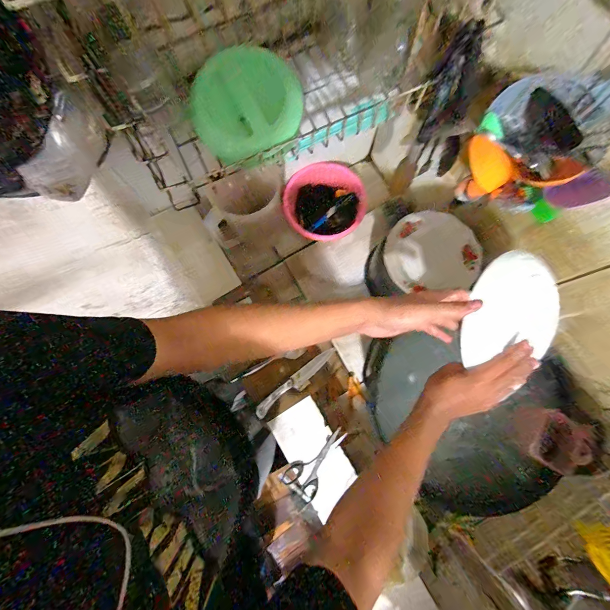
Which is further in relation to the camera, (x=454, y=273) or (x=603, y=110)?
(x=454, y=273)

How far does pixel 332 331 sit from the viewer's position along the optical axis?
1.261 feet

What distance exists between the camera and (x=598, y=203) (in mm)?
438

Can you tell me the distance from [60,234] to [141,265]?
0.742ft

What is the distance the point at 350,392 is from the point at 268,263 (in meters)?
0.424

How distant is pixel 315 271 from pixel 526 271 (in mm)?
546

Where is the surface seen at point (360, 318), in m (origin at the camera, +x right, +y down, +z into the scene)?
(0.071, 0.017, 0.376)

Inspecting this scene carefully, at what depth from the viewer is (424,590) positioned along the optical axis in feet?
1.836

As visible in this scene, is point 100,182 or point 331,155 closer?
point 100,182

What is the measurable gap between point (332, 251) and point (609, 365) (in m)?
0.635

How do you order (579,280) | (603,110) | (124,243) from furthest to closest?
1. (124,243)
2. (579,280)
3. (603,110)

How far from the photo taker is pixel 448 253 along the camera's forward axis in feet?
2.183

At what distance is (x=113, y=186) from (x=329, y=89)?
0.480m

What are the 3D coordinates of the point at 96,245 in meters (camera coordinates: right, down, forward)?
(-0.518, -0.147, 0.725)

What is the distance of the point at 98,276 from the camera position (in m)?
0.811

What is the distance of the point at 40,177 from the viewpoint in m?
0.360

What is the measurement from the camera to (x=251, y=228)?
791 mm

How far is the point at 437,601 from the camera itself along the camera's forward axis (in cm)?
53.3

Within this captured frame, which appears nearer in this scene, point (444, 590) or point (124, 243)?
point (444, 590)

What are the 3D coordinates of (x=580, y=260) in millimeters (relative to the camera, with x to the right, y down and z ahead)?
(477, -77, 506)

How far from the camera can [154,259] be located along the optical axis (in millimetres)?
864

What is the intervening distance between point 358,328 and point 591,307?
1.492 feet

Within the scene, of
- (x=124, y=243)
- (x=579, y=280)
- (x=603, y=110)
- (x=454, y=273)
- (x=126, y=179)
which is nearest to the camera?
(x=603, y=110)
